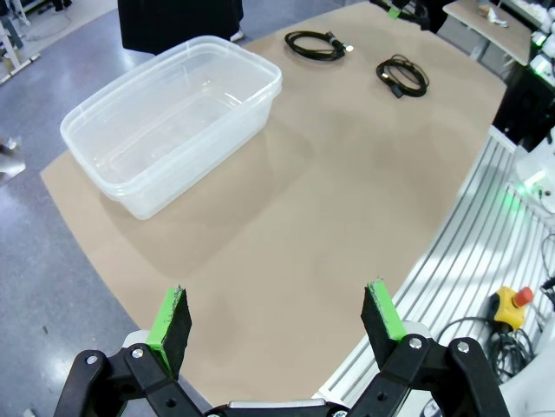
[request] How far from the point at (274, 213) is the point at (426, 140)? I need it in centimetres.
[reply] about 37.2 centimetres
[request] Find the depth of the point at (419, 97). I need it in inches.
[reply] about 26.5 inches
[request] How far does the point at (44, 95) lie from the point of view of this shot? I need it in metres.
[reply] about 1.833 metres
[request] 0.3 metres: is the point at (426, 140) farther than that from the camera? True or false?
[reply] true
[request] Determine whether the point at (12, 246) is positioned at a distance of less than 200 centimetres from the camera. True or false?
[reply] true
